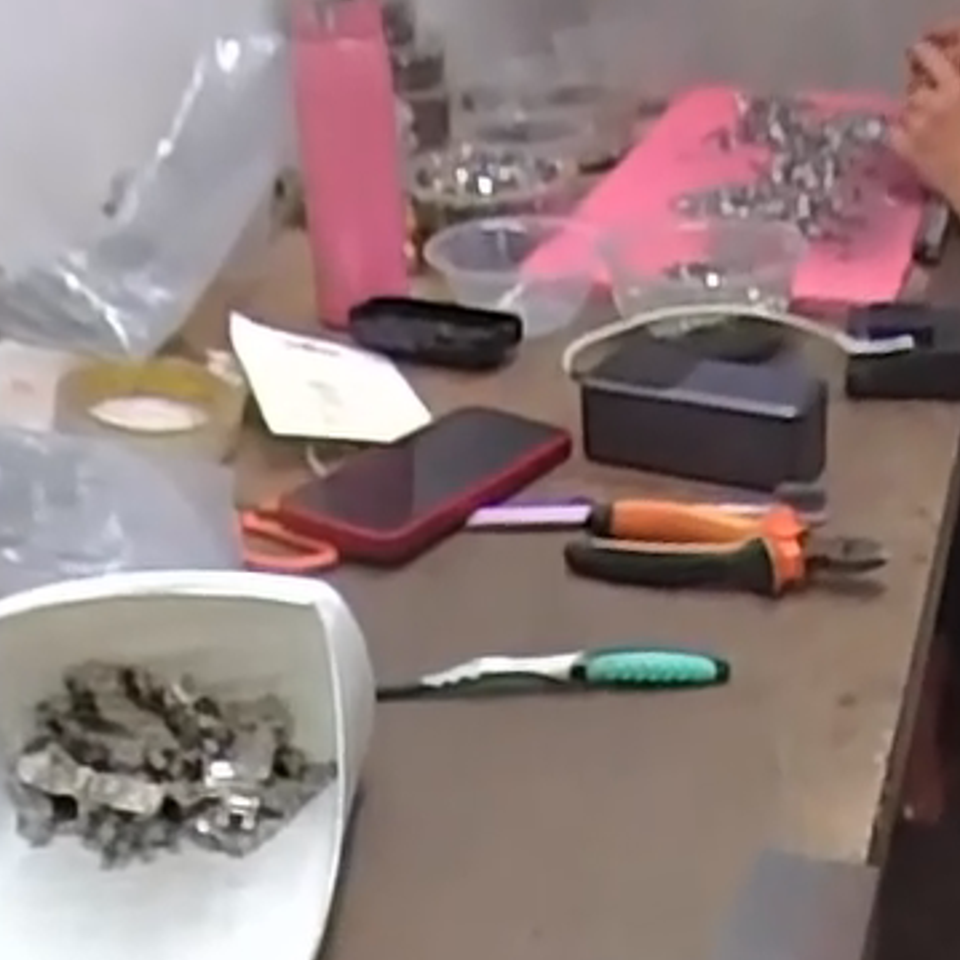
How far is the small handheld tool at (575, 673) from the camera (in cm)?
70.4
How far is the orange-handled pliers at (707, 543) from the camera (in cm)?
80.0
